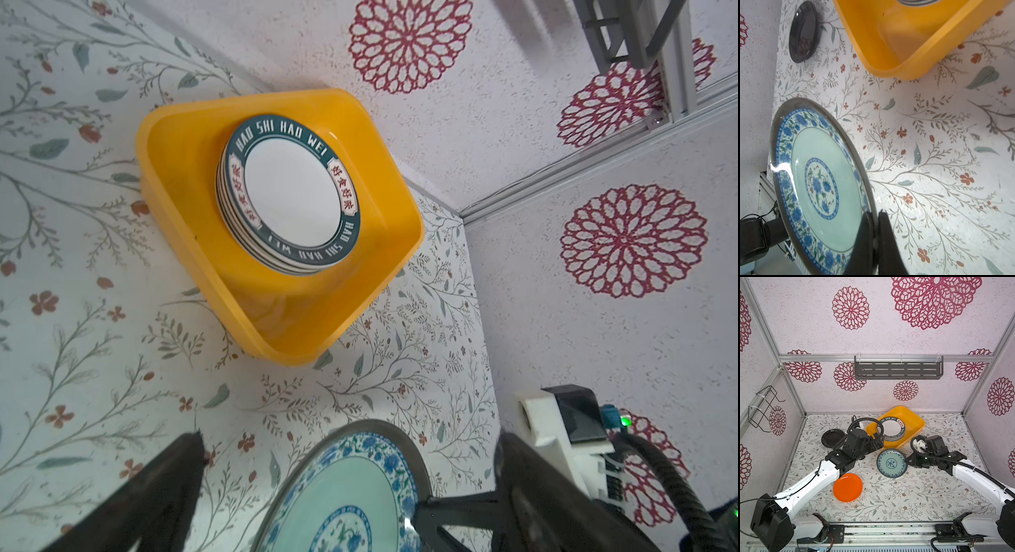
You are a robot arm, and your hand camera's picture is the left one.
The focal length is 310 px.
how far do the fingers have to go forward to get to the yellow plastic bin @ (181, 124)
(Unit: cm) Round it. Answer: 25
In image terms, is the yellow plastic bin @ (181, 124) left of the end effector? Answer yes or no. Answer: yes
